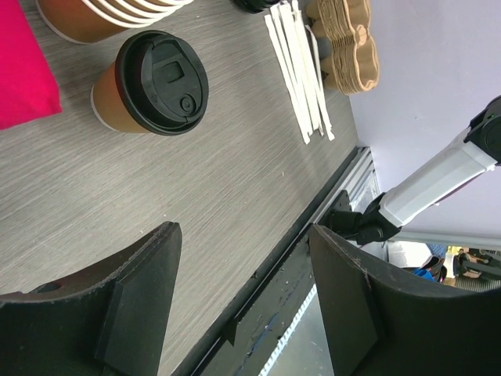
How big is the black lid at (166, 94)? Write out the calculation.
Physical size ≈ 8.6 cm
Opposite edges: (145, 31), (179, 133)
Size in pixels = √((179 − 145)² + (133 − 31)²) = 108 px
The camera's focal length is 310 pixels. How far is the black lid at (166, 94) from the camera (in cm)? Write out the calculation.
Distance from the camera = focal length × physical size / size in pixels = 310 × 8.6 / 108 = 24.7 cm
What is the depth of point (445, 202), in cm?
81.2
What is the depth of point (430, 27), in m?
0.646
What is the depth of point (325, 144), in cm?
67.6
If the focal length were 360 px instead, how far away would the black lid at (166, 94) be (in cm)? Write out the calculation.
Distance from the camera = focal length × physical size / size in pixels = 360 × 8.6 / 108 = 28.7 cm
